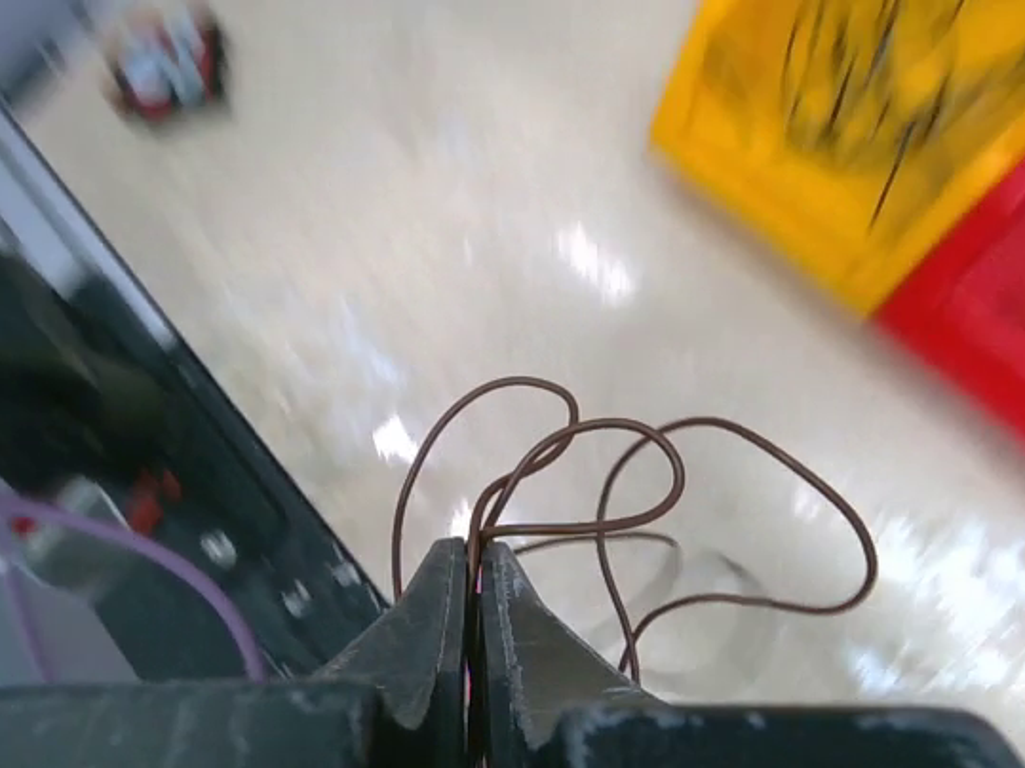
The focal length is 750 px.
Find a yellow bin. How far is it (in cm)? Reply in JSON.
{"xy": [850, 124], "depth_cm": 31.8}
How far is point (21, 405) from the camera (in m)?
0.282
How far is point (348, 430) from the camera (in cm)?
37.4
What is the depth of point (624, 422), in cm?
34.2
